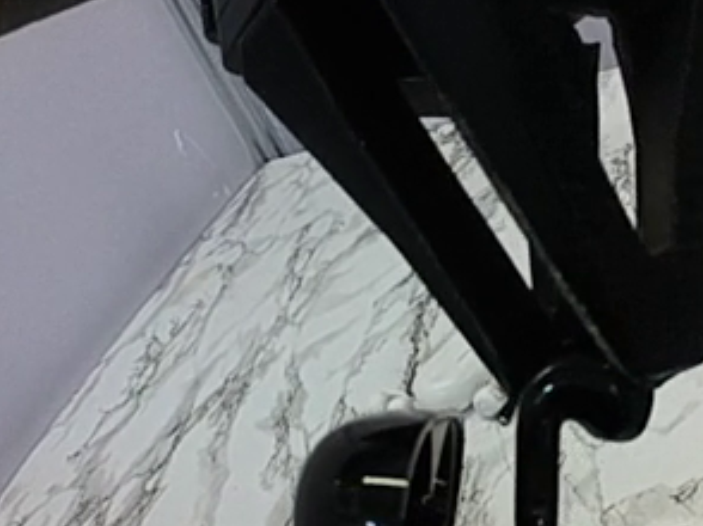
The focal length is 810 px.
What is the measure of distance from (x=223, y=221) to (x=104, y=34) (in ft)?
0.818

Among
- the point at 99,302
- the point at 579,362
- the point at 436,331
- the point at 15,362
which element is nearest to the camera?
the point at 579,362

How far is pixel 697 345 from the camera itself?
0.327ft

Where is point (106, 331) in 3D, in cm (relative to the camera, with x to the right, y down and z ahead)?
(-25.6, 6.9, 81.5)

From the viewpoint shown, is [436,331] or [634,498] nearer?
[634,498]

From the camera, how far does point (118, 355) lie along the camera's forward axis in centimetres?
75.1

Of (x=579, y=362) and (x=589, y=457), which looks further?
(x=589, y=457)

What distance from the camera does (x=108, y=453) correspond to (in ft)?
2.009

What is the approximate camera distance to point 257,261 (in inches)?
29.78

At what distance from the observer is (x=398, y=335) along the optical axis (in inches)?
21.13

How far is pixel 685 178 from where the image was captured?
0.106m

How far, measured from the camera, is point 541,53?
3.66 inches

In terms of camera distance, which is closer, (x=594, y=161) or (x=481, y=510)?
(x=594, y=161)

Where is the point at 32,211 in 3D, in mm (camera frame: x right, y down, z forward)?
(-320, -49, 766)

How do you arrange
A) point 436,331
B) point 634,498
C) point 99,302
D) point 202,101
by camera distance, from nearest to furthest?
1. point 634,498
2. point 436,331
3. point 99,302
4. point 202,101

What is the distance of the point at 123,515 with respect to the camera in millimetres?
535

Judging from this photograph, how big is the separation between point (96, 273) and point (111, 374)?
0.430 ft

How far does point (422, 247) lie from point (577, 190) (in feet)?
0.093

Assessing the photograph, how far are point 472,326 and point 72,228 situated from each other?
0.751m

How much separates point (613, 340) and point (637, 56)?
0.046 m

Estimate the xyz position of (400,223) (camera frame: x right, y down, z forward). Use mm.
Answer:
(7, -6, 119)

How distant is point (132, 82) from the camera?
88.4cm
